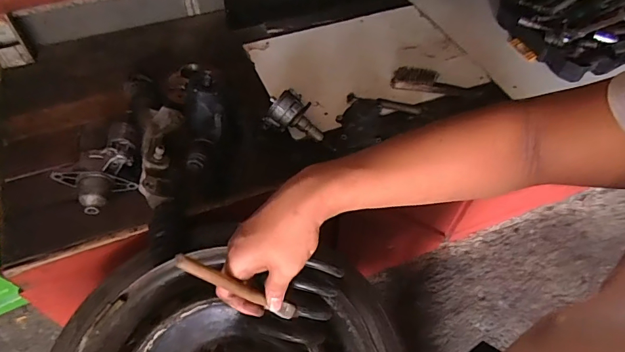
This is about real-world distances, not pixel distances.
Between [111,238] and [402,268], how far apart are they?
97.8cm

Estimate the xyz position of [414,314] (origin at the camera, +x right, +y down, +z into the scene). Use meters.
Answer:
(0.331, 0.450, 1.351)

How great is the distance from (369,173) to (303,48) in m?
0.76

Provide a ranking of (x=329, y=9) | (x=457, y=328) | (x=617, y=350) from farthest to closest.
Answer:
(x=457, y=328), (x=329, y=9), (x=617, y=350)

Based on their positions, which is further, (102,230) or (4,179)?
(4,179)

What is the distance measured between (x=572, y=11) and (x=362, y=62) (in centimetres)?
59.9

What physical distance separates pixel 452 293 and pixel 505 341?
8.36 inches

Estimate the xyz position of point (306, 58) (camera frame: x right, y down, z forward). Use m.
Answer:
(-0.014, -0.292, 1.032)

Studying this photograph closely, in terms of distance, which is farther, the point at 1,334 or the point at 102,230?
the point at 1,334

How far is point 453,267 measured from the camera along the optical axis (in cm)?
145.1

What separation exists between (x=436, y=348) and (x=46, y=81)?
4.297 ft

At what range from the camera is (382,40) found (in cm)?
110.6

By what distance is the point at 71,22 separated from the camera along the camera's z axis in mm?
1126

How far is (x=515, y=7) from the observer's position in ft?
3.71

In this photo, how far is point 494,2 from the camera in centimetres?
117.7

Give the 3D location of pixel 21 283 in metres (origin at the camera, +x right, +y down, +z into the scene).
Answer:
(-0.524, 0.194, 0.751)

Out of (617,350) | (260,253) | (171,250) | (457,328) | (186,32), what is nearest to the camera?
(617,350)

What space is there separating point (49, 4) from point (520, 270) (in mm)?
1576

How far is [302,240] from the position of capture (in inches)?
14.73

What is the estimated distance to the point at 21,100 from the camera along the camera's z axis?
968mm

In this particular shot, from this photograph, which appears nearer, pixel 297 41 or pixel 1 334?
pixel 297 41

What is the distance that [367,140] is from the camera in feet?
2.91

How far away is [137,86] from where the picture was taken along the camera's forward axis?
2.906 feet
